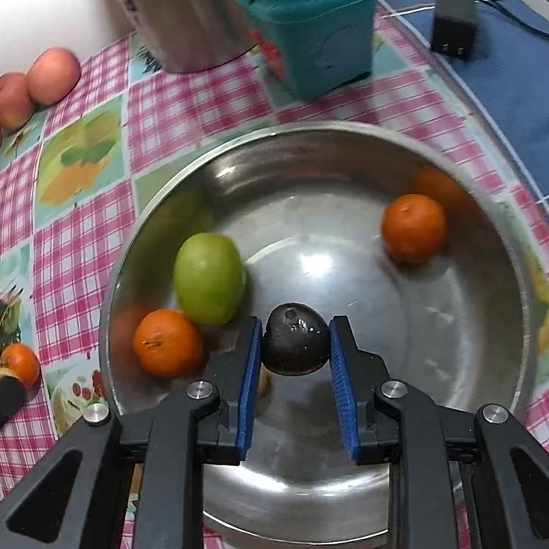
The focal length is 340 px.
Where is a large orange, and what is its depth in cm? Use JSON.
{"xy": [413, 220], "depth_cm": 16.4}
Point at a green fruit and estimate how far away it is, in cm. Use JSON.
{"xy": [208, 269], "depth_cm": 16.8}
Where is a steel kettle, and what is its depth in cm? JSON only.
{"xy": [183, 12], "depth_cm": 22.4}
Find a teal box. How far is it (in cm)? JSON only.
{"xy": [312, 30], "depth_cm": 18.0}
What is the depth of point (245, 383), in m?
0.084
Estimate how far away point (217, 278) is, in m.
0.168
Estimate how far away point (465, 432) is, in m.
0.065
